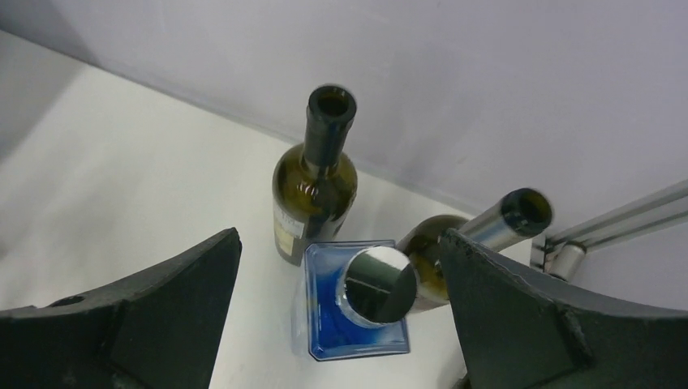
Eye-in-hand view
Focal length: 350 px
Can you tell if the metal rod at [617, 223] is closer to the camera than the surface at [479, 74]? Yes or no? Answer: no
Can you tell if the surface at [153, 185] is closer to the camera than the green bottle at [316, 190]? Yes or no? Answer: no
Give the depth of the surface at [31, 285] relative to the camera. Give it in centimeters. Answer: It's about 40.0 centimeters away.
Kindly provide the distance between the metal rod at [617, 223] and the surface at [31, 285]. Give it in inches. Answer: They're about 28.1 inches apart.
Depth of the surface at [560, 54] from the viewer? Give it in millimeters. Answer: 305 millimeters from the camera.
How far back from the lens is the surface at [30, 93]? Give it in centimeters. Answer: 49.7 centimeters.
